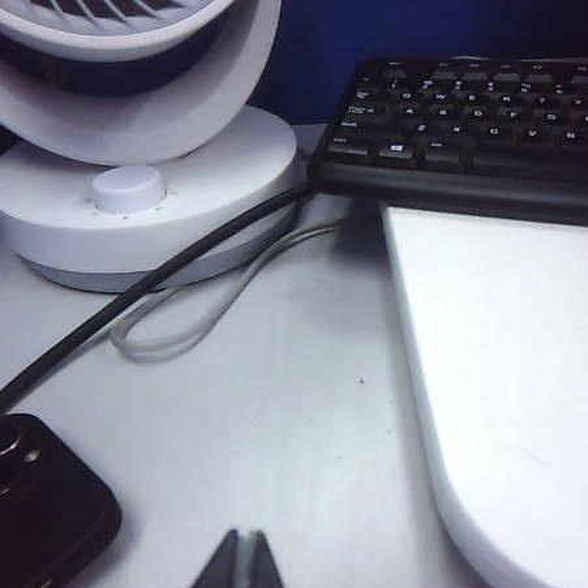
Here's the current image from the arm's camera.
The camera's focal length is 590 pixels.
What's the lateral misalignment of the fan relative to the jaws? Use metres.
0.103 left
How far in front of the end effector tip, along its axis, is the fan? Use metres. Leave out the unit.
0.269
